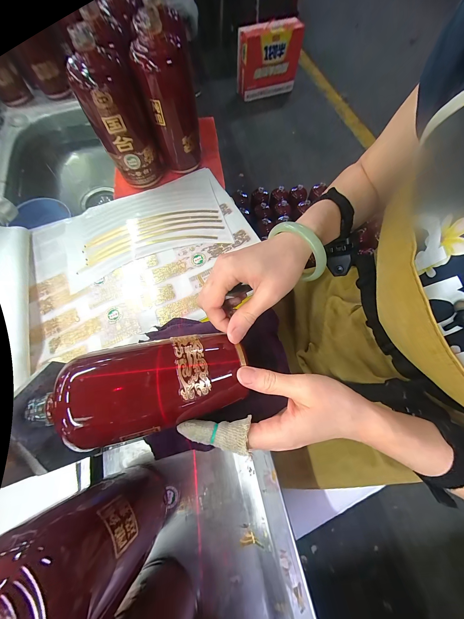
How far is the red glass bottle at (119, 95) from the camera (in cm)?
34.9
